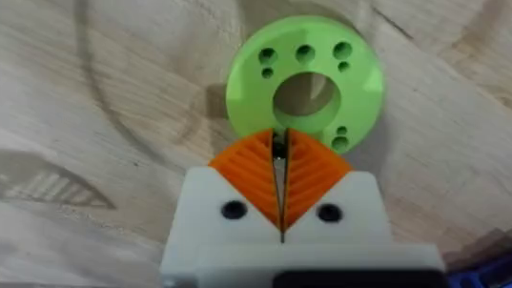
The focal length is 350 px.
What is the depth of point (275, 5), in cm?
18.4
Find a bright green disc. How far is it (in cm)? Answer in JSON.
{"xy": [303, 44], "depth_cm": 17.5}
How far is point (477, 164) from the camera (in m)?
0.243
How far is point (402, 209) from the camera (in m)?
0.263
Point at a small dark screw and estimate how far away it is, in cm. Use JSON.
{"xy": [234, 211], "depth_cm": 14.3}
